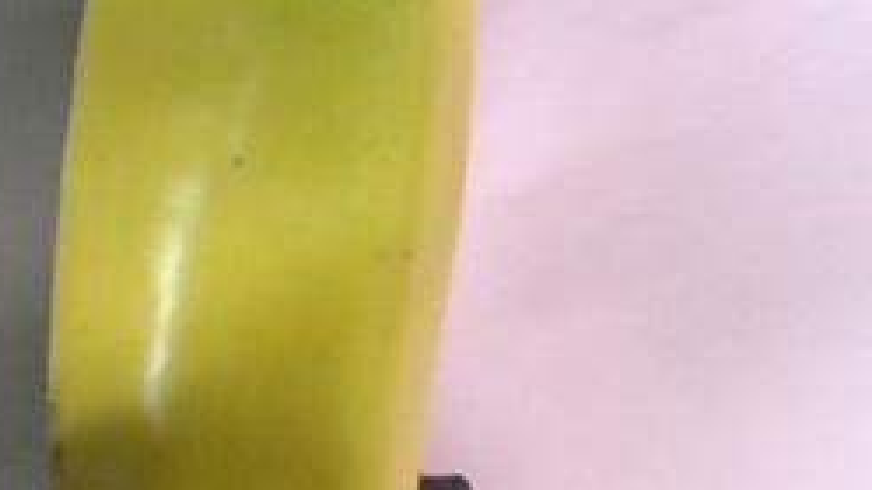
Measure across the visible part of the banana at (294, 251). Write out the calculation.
Real size ≈ 3.5 cm
Endpoints: (56, 225), (446, 268)
Size in the image = √((446 − 56)² + (268 − 225)²) = 392 px
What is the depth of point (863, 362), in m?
0.209
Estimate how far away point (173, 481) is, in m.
0.115
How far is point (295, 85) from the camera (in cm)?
11.0
